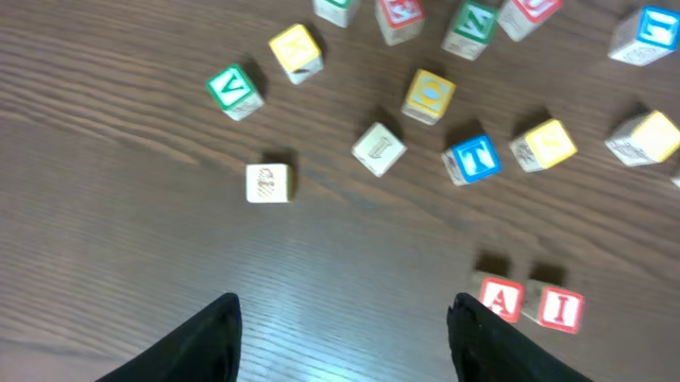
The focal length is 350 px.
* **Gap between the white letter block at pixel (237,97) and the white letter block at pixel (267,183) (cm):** 4.3
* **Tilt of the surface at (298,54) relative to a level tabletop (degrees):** 3
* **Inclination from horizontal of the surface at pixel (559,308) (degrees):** 0
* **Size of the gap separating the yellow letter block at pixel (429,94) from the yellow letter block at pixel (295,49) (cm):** 7.5
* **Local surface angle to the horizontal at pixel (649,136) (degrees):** 3
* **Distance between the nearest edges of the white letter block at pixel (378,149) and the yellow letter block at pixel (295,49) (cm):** 6.8
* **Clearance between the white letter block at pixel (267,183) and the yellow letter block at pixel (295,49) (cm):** 7.1
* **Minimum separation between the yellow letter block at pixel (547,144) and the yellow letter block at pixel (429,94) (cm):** 6.3
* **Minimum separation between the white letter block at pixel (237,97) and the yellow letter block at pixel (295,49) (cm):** 2.7
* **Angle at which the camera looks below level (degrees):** 87
